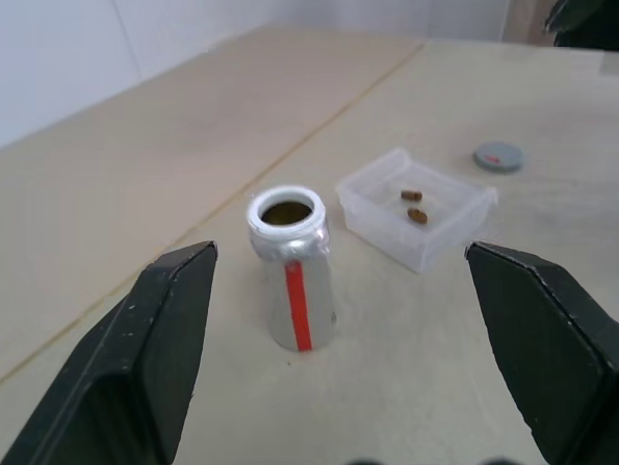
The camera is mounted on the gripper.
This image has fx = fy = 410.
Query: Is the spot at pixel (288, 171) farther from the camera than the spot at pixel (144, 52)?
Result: No.
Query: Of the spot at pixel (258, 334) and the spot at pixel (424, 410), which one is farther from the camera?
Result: spot at pixel (258, 334)
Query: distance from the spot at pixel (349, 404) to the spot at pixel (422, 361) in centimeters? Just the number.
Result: 5.6
